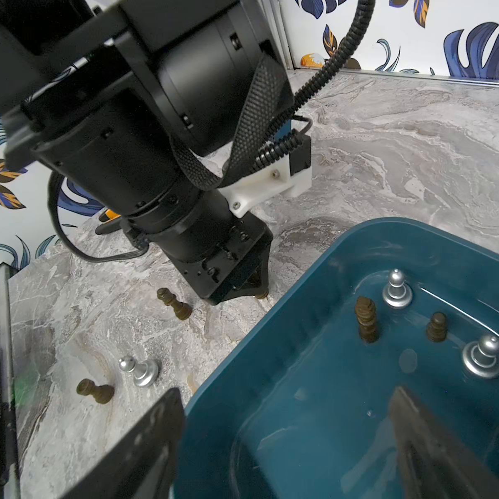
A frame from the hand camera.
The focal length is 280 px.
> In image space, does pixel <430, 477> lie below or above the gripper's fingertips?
below
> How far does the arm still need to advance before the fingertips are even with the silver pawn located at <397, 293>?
~14.1 cm
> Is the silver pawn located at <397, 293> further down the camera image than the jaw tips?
no
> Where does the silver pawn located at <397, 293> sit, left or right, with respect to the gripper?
right
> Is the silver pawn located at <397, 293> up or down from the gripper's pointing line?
down
